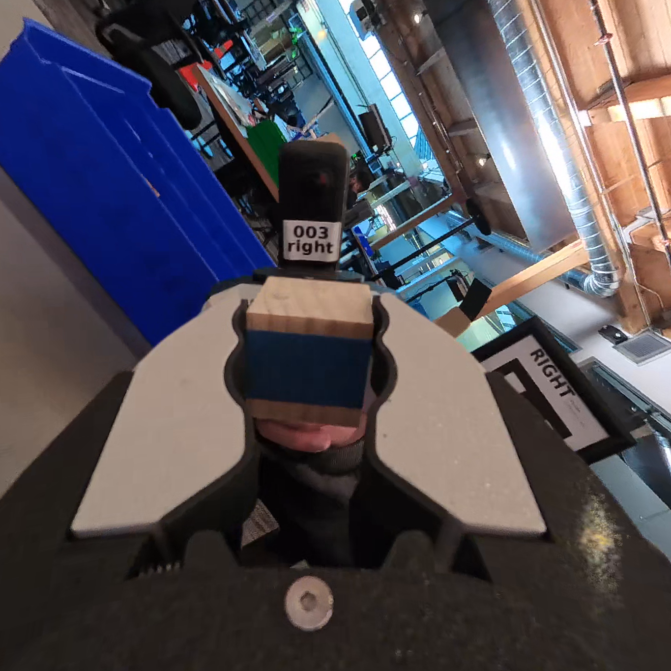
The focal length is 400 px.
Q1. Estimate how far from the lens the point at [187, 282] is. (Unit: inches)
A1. 13.6 inches

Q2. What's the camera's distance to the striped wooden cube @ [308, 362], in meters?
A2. 0.124 meters

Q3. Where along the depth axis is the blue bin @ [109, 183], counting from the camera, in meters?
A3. 0.313 meters

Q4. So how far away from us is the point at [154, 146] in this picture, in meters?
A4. 0.483 meters

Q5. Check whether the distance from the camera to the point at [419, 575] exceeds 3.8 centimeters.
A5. yes

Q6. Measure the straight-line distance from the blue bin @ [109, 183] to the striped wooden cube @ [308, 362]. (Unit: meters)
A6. 0.292 meters

